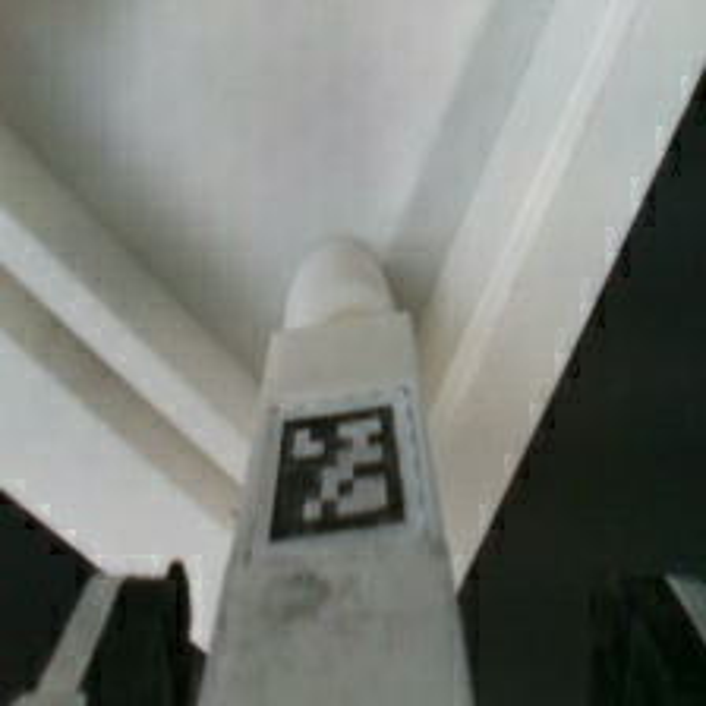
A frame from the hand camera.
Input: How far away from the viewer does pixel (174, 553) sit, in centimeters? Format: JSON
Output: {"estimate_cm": 12}
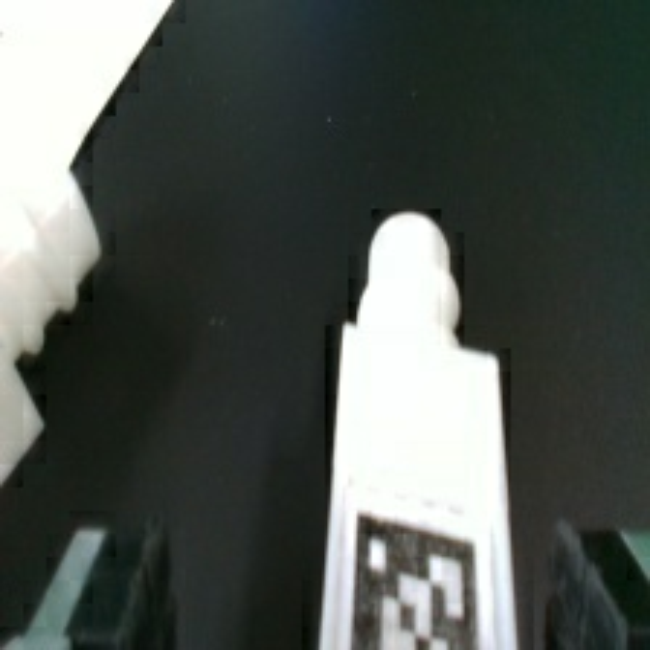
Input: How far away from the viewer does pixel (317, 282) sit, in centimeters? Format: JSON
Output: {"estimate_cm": 13}
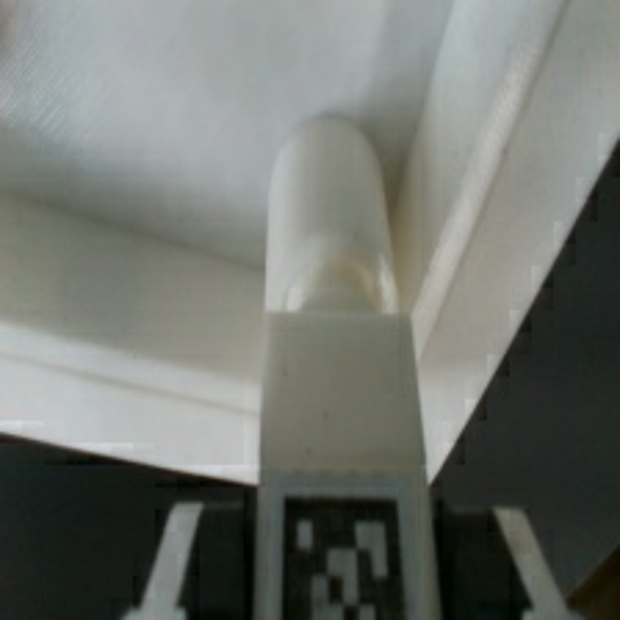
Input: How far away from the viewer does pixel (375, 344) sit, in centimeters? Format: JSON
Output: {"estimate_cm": 8}
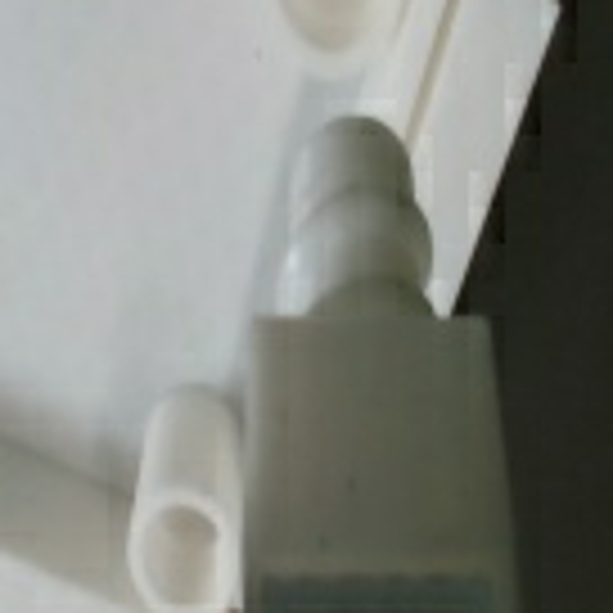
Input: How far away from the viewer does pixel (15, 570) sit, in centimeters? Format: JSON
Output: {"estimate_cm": 21}
